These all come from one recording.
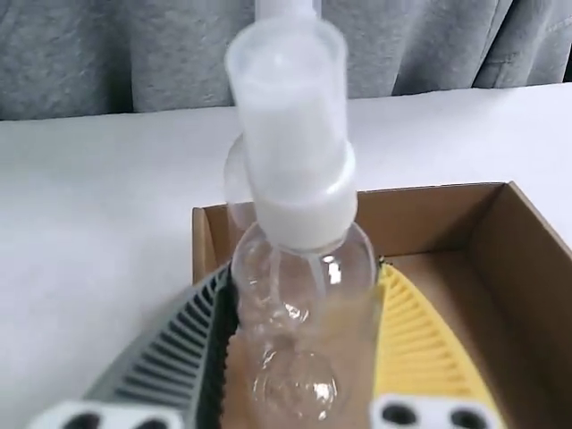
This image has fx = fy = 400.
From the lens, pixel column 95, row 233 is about two hundred eighty-six millimetres away.
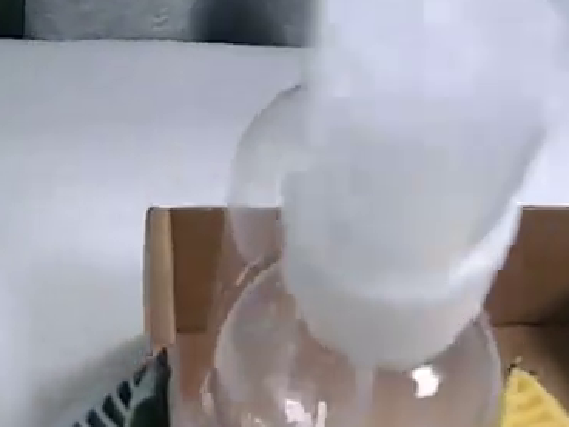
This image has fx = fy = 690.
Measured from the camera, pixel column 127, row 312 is two hundred forty millimetres away.
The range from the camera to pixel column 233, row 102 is three hundred forty millimetres.
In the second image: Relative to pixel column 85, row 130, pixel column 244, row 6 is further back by sixty-seven millimetres.
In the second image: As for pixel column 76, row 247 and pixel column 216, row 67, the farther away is pixel column 216, row 67.
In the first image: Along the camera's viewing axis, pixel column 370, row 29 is three hundred eighty-three millimetres out.
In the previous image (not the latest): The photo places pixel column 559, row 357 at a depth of two hundred six millimetres.
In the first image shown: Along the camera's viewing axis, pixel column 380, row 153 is three hundred seventy-seven millimetres out.
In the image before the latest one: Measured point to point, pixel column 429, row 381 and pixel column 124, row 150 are three hundred thirty-five millimetres apart.
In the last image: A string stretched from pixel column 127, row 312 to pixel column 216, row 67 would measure one hundred sixty-four millimetres.
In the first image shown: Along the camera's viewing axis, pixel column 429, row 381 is eighty-three millimetres out.
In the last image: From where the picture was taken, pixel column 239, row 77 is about three hundred fifty-six millimetres away.
